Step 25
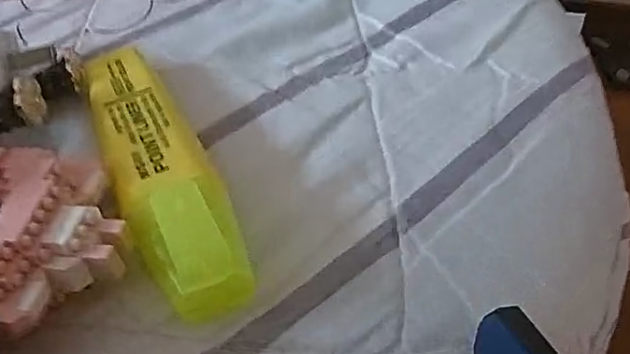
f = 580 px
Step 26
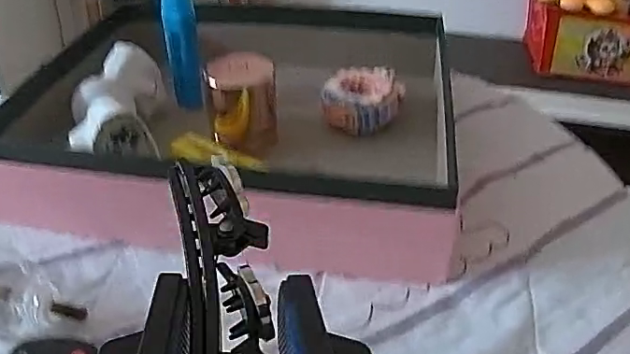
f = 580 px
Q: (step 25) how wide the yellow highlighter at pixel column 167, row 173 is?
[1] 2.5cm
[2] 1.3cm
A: 1
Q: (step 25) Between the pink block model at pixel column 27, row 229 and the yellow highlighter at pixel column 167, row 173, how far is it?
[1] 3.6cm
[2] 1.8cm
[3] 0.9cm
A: 1
